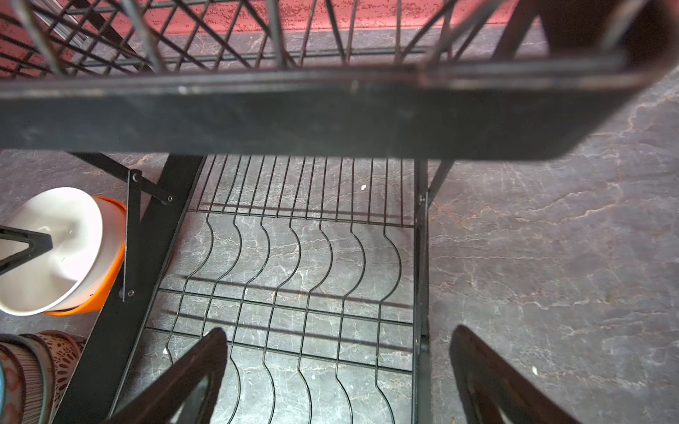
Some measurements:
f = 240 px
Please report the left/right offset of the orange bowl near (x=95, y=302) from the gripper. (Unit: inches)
left 9.2
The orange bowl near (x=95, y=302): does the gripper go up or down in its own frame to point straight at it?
down
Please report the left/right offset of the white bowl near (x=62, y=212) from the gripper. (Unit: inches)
left 10.6
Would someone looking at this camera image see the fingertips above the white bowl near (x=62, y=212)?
no
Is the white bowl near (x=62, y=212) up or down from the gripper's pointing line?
down
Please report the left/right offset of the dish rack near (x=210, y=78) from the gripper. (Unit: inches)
left 0.8
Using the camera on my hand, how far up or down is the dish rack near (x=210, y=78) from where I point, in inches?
up 3.5
